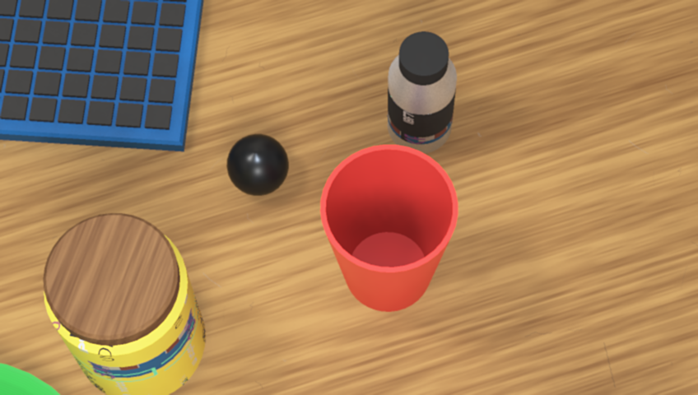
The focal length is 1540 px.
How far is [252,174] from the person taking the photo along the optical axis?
96.9 cm

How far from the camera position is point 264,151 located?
0.970 metres

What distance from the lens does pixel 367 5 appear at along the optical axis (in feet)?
3.457

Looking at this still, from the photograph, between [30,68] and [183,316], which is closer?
[183,316]

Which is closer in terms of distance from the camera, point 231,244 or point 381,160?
point 381,160

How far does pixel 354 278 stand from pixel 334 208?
1.69 inches

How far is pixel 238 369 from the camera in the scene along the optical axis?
95.7cm

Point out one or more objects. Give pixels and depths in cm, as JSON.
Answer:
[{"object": "ball", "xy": [258, 164], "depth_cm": 96.8}, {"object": "jar", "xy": [124, 305], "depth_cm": 84.1}]

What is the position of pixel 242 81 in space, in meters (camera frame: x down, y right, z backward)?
(-0.077, -0.071, -1.033)

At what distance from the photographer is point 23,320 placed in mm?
972

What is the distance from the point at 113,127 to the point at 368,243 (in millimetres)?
184

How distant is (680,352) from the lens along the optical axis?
957mm

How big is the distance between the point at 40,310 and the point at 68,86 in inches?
5.91

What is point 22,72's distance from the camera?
1.019 metres

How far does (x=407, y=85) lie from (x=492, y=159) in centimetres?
10.1

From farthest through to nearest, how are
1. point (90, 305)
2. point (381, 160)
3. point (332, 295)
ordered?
point (332, 295) > point (381, 160) > point (90, 305)

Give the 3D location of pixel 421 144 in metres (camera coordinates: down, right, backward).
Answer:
(-0.034, 0.046, -0.997)

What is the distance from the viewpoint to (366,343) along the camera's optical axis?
0.962m
